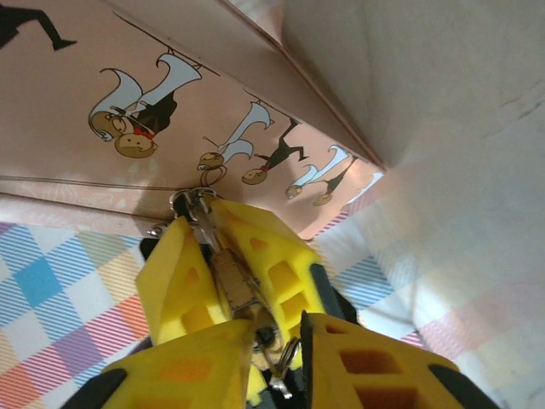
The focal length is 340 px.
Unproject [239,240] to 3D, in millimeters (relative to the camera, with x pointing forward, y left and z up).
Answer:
(103, 9, -11)

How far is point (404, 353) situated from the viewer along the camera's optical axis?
0.067 metres

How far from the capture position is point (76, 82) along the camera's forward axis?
0.301 ft

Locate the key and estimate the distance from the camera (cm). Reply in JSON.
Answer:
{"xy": [266, 334], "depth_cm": 9.6}

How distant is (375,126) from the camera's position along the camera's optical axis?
195 millimetres

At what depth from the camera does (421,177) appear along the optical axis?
0.174 m

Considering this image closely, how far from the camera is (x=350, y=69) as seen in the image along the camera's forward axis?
0.180 m

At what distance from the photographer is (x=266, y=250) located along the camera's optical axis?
10.8 cm

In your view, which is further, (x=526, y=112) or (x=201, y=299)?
(x=201, y=299)

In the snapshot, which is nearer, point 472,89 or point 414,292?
point 472,89

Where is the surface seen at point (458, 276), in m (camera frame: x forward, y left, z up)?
(0.206, -0.118, -0.044)

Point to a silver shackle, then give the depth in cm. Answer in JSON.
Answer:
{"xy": [192, 204], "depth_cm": 13.9}

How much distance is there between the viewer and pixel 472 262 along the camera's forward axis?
172 millimetres

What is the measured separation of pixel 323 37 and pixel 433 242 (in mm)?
145

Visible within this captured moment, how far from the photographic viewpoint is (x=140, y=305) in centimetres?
71.4

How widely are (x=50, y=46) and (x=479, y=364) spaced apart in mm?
358

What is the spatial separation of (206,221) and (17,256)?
0.831 meters

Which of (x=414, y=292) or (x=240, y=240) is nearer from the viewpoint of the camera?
(x=240, y=240)

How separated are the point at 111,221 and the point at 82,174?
29 millimetres

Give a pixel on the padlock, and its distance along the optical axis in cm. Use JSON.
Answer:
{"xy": [234, 281], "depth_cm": 9.8}
